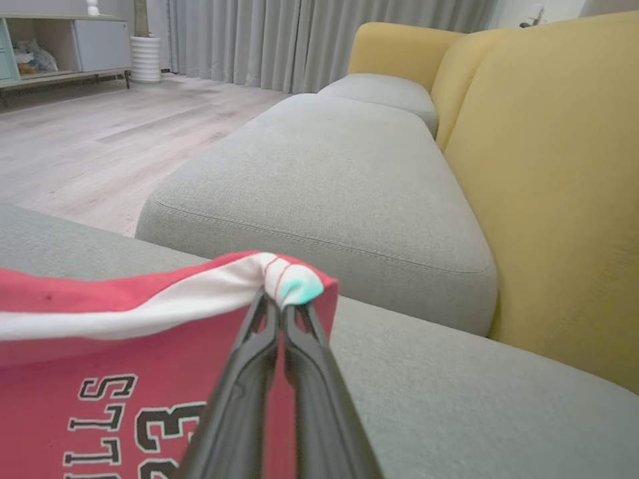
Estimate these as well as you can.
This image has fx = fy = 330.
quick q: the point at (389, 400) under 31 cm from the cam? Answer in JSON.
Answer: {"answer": true}
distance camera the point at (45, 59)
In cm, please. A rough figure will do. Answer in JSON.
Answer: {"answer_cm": 203}
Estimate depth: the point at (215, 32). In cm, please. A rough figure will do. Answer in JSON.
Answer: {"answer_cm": 332}
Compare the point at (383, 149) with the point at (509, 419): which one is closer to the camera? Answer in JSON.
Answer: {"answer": "point at (509, 419)"}
